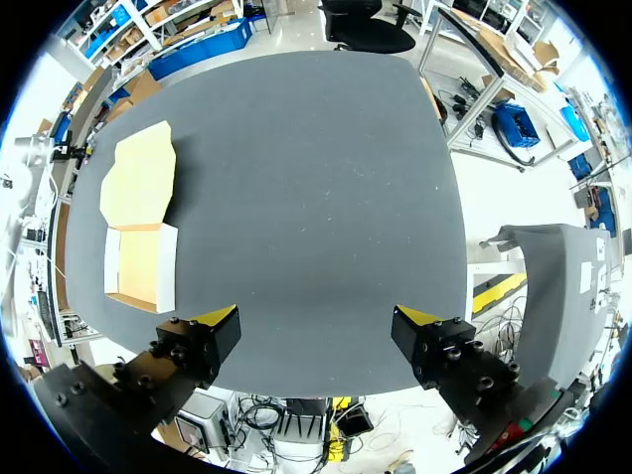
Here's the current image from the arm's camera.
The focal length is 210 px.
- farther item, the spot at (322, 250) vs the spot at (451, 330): The spot at (322, 250).
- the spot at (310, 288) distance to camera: 11 in.
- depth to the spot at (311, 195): 11 in.
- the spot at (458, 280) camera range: 10 in.
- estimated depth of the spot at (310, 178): 12 in.
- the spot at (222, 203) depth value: 12 in.
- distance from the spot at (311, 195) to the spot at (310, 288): 5 in.
